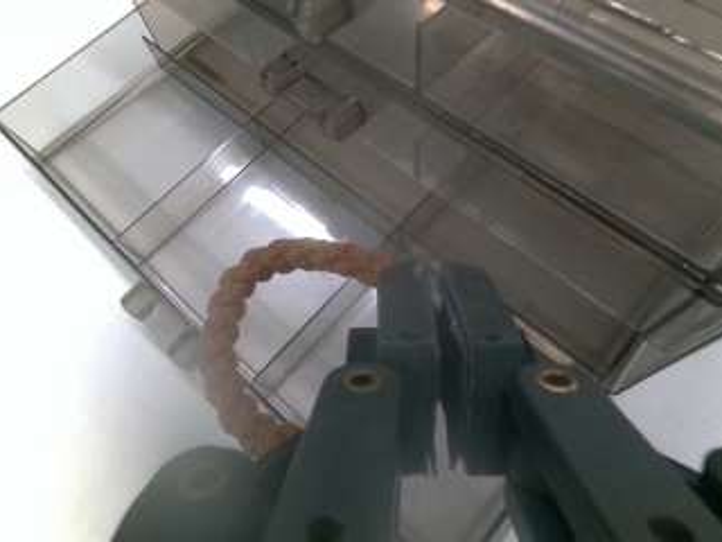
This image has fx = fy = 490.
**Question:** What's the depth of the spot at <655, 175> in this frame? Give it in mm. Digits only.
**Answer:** 80

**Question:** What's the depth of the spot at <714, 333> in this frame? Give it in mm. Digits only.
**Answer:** 93

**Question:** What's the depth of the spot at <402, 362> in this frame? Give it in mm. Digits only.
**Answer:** 72

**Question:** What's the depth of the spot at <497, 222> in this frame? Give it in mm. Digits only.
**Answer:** 126

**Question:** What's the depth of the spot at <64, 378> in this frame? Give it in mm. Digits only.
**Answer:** 169

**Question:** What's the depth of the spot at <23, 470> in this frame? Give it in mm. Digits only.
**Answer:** 158

